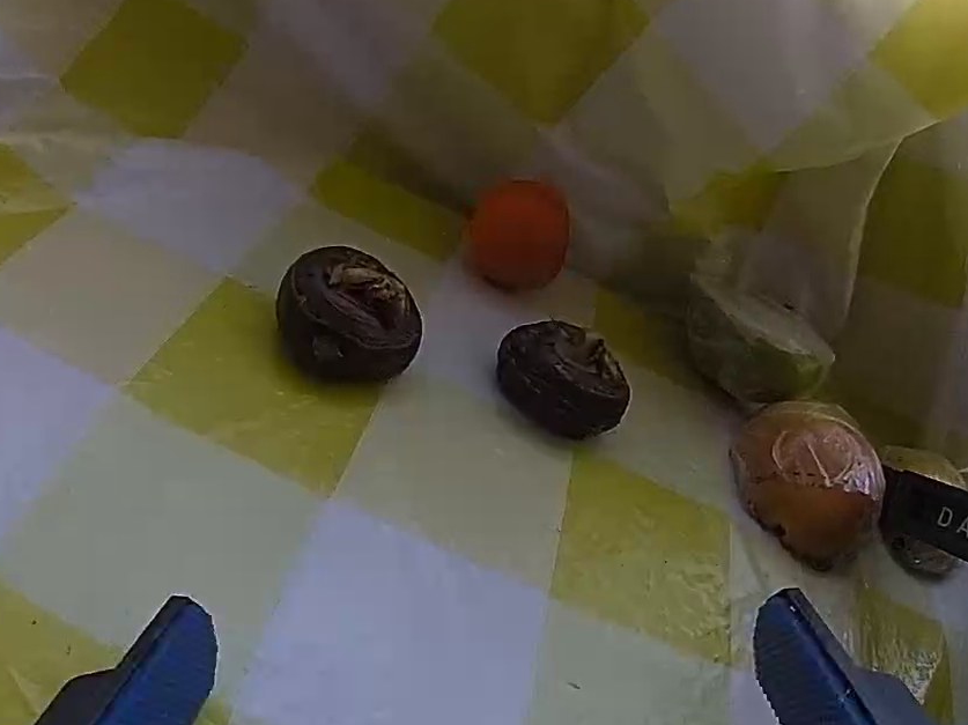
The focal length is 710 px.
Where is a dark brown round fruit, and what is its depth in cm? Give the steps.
Location: (346, 309)
Edges: (276, 313), (420, 313)
Apparent size = 420 − 276 = 144 px
True size ≈ 3.9 cm
Distance from the camera = focal length × true size / apparent size = 710 × 3.9 / 144 = 19.2 cm
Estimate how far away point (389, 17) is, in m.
0.223
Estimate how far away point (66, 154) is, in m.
0.198
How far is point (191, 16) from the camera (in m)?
0.229
